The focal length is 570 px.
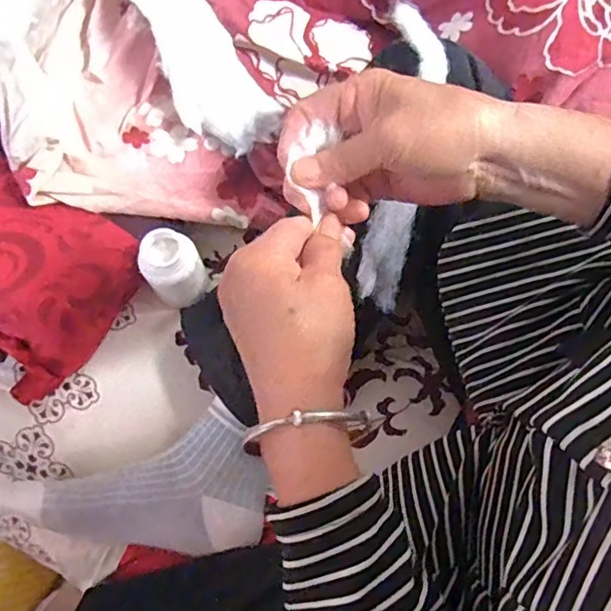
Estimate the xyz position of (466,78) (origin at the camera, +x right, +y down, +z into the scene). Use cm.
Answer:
(12.8, -17.8, 44.5)

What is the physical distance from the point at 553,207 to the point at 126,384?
0.409 metres

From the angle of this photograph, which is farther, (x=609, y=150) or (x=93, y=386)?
(x=93, y=386)

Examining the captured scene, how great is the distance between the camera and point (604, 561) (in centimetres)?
20.3

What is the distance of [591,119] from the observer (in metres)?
0.314

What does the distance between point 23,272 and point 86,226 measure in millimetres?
65

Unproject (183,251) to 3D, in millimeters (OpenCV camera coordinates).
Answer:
(-109, -48, 526)

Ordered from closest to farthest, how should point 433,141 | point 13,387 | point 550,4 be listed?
point 433,141, point 550,4, point 13,387

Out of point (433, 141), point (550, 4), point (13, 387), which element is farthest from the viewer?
point (13, 387)

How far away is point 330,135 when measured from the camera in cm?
33.5

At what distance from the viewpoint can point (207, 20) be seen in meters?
0.553

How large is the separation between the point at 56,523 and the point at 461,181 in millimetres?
423

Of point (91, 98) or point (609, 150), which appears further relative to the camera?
point (91, 98)

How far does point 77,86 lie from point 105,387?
28.8 centimetres

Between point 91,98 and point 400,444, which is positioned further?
point 91,98

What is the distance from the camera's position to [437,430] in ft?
1.700

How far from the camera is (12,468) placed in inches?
21.34

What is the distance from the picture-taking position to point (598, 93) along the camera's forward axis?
493mm

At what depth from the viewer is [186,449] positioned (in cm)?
50.6

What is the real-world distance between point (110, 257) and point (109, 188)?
0.062 metres

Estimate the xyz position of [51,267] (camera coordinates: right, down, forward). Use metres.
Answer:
(-0.216, -0.032, 0.507)

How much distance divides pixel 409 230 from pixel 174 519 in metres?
0.316

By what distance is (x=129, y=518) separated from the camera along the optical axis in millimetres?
490
